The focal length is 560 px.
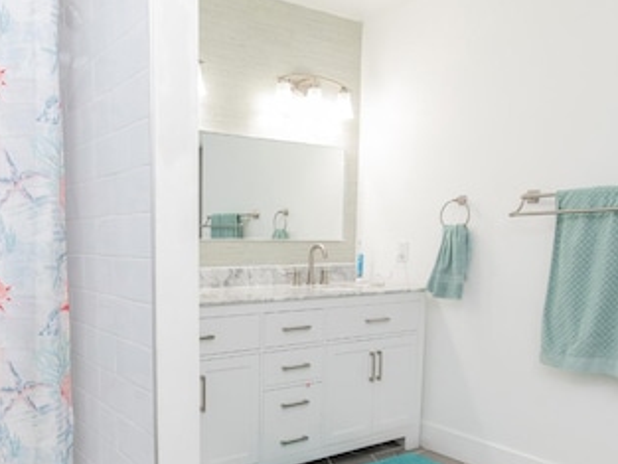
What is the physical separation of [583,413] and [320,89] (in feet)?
6.84

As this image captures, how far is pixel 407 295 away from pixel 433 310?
215mm

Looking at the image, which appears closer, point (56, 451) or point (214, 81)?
point (56, 451)

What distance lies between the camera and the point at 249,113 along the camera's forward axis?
3.08 m

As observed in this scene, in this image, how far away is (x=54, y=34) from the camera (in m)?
1.60

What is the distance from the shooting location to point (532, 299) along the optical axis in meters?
2.74

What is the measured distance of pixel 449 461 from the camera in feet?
9.60

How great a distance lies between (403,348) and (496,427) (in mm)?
570

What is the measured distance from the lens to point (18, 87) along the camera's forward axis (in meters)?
1.54

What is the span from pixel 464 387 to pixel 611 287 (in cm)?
88

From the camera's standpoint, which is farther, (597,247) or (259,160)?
(259,160)

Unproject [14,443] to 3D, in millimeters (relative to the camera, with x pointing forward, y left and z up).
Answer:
(1482, 878, -628)

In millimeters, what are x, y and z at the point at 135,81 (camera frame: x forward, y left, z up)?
(1386, 438, 369)

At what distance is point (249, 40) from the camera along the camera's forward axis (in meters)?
3.09

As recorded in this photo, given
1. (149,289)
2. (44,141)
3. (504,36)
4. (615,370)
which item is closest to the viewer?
(149,289)

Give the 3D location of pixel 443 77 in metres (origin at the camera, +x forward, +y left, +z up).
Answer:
(3.15, -0.65, 0.77)

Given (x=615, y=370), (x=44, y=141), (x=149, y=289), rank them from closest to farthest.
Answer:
1. (x=149, y=289)
2. (x=44, y=141)
3. (x=615, y=370)

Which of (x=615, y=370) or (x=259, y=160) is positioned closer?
(x=615, y=370)

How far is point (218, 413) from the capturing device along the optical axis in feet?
7.57

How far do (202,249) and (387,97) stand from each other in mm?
1413

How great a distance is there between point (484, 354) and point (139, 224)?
210 centimetres

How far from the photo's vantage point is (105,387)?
1.53 metres

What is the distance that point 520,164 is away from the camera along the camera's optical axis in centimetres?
281
